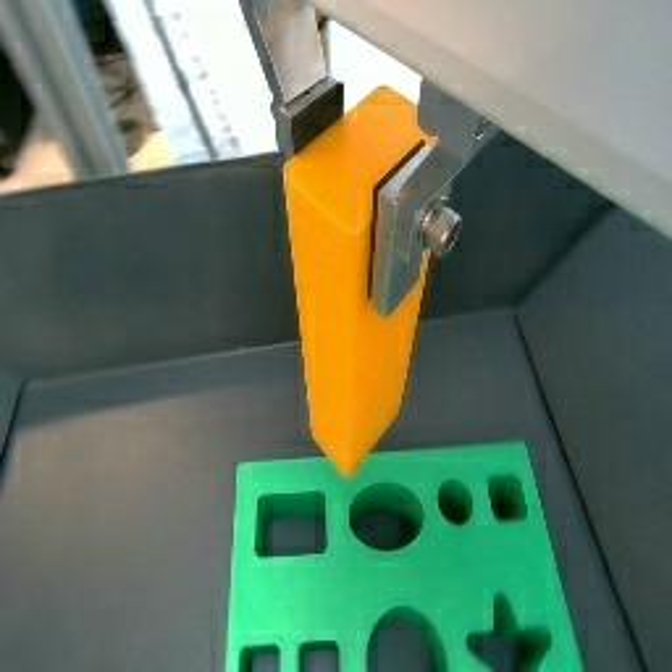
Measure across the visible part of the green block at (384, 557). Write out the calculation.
True size ≈ 22.6 cm
Edge pixels: (234, 557), (552, 557)
Size in pixels = 552 - 234 = 318 px
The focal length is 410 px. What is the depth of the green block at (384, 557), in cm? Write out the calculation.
Distance = focal length * true size / size in pixels = 410 * 22.6 / 318 = 29.1 cm
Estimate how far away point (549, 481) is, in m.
0.359
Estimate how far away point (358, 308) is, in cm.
14.3
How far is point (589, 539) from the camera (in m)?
0.337
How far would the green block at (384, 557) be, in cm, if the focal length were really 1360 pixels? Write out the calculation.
Distance = focal length * true size / size in pixels = 1360 * 22.6 / 318 = 96.7 cm
